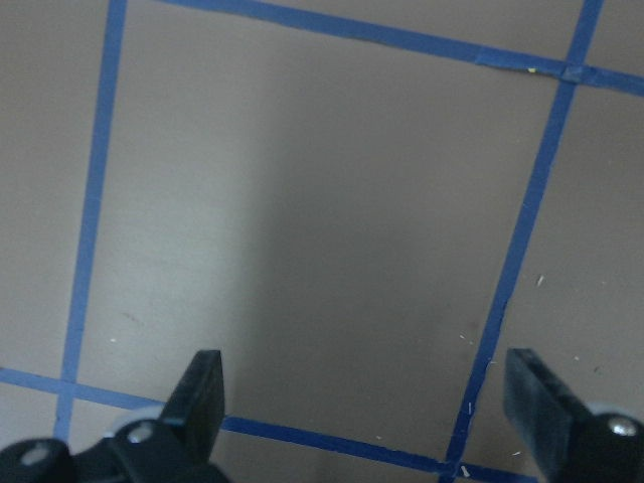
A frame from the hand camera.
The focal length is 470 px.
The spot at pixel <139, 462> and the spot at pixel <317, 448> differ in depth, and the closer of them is the spot at pixel <139, 462>.
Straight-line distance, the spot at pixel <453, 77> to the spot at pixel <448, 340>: 147 millimeters.
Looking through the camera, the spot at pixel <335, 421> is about 284 millimeters away.
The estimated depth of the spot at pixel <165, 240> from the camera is 269 millimeters.
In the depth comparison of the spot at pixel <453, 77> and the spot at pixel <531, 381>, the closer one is the spot at pixel <531, 381>.
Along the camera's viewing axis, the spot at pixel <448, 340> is 273 millimeters out.
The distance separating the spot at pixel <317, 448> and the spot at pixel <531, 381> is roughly 197 millimeters.
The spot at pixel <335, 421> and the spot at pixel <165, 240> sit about 147 millimeters from each other.
